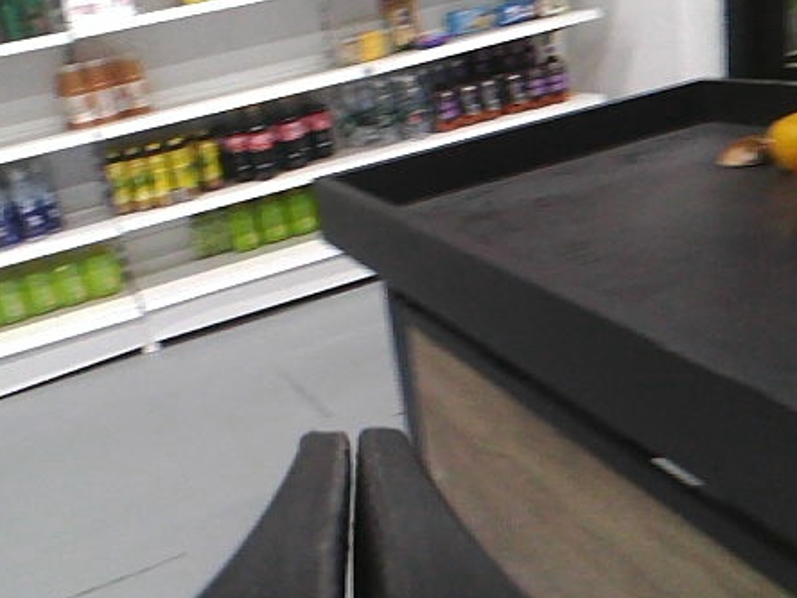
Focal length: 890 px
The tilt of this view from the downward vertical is 67°.
